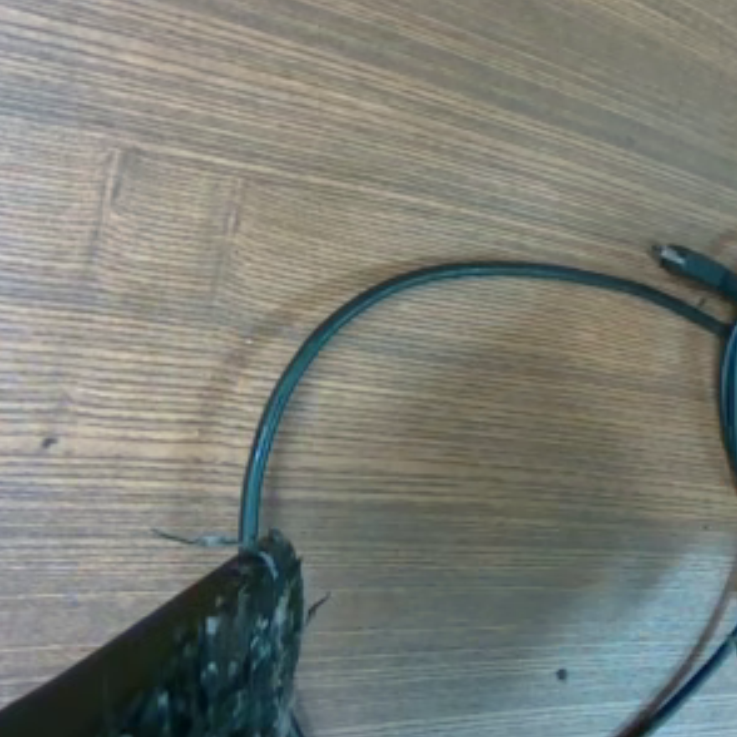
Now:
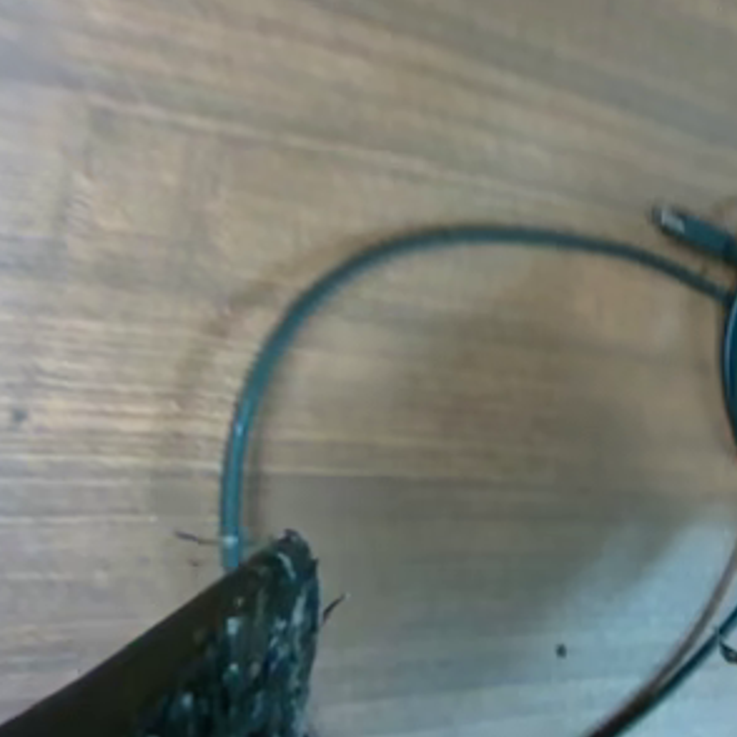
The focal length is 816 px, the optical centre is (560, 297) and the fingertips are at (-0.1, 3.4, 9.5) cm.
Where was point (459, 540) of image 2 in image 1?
[465, 563]
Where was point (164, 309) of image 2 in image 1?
[188, 339]
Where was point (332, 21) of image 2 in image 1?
[351, 66]
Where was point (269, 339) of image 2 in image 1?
[287, 368]
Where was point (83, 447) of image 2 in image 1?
[109, 472]
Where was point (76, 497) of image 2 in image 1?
[101, 520]
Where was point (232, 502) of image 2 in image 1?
[250, 526]
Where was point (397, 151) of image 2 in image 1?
[411, 189]
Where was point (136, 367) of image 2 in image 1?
[161, 394]
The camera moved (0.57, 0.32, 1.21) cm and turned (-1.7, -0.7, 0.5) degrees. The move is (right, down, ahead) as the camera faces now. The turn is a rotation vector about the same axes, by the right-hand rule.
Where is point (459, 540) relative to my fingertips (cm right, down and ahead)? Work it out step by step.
Same point in image 1: (465, 563)
Lens distortion: small
Without the rotation = (465, 563) rotated by (1.7, 0.7, -0.5) degrees = (478, 537)
Shift in x = 478 - 459 = 19 px
Pixels from centre = 478 - 560 = -82 px
Depth = (focal length * move right - pixels from centre * move ahead) / shift = (816 * 0.57 - (-82) * 1.21) / 19 = (465.12 - (-99.22)) / 19 = 564.34 / 19 = 29.7 cm
Right of the camera = (x - centre x) * depth / focal length = (459 - 560) * 29.7 / 816 = -3.7 cm
Down from the camera = (y - centre y) * depth / focal length = (540 - 297) * 29.7 / 816 = 8.8 cm
From the fingertips = (right, down, depth) - fingertips = (-3.7, 8.8, 29.7) - (-0.1, 3.4, 9.5) = (-3.6, 5.4, 20.2) cm
If I closed now, would that point be between the fingertips? no
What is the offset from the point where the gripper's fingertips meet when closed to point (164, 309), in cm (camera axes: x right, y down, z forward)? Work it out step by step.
Same point in image 1: (188, 339)
Lens distortion: small
Without the rotation = (188, 339) rotated by (1.7, 0.7, -0.5) degrees = (201, 318)
Shift in x = 201 - 164 = 37 px
Pixels from centre = 201 - 560 = -359 px
Depth = (focal length * move right - pixels from centre * move ahead) / shift = (816 * 0.57 - (-359) * 1.21) / 37 = (465.12 - (-434.39)) / 37 = 899.51 / 37 = 24.3 cm
Right of the camera = (x - centre x) * depth / focal length = (164 - 560) * 24.3 / 816 = -11.8 cm
Down from the camera = (y - centre y) * depth / focal length = (309 - 297) * 24.3 / 816 = 0.4 cm
From the fingertips = (right, down, depth) - fingertips = (-11.8, 0.4, 24.3) - (-0.1, 3.4, 9.5) = (-11.7, -3.0, 14.8) cm
If I closed now, would that point be between the fingertips? no
